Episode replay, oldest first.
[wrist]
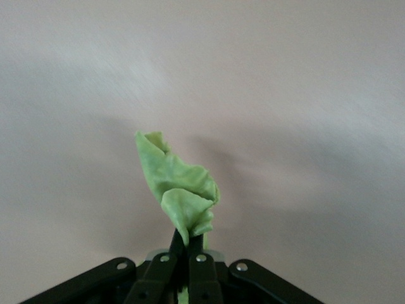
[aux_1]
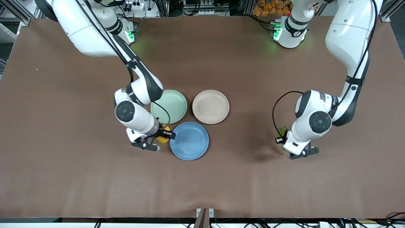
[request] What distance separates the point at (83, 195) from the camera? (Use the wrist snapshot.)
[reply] 24.2cm
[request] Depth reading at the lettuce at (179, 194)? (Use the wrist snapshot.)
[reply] 14.2cm
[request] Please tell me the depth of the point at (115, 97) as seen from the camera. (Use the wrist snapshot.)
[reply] 22.2cm
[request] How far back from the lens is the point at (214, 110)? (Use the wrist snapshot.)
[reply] 22.2cm
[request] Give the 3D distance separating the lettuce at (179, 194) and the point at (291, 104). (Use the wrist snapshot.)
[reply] 13.7cm
